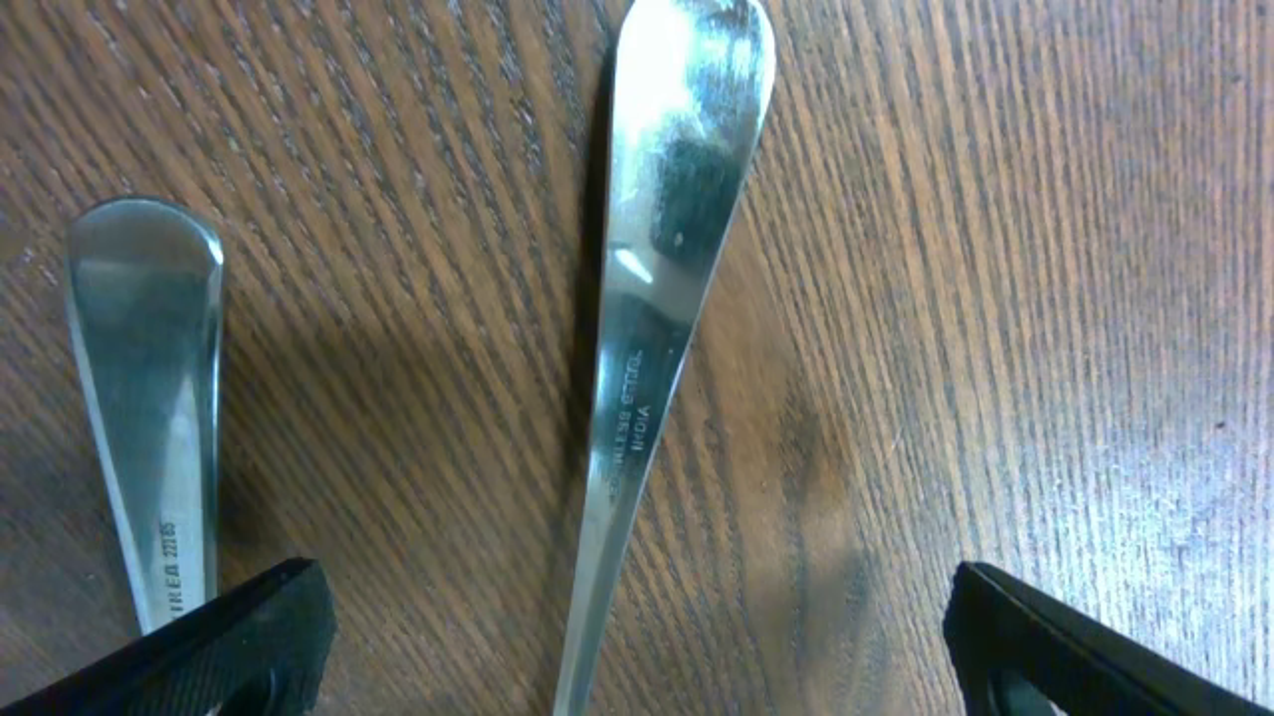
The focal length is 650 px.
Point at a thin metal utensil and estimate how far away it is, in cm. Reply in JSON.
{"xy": [144, 249], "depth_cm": 8.1}
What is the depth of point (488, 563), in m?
0.11
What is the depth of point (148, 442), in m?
0.09
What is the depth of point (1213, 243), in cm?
9.1
